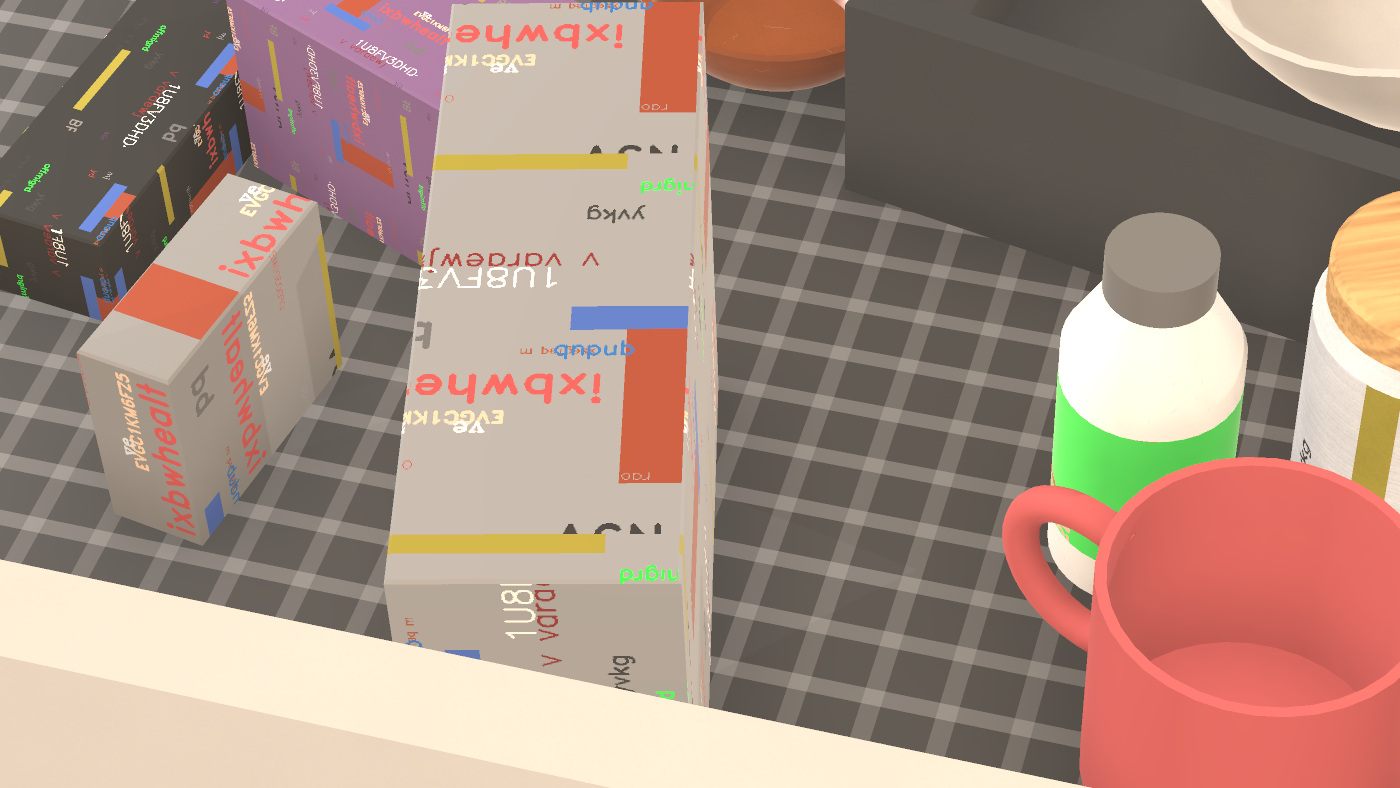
**Find the distance between the bottle near (1144, 373) and the camera. Answer in centimetres.**
87.7

**Give the depth of the mug near (1229, 625) relative to the camera. Answer in centimetres.**
91.6

**I want to know how far the spot at pixel (694, 406) is from the camera. Answer in centimetres.**
82.8

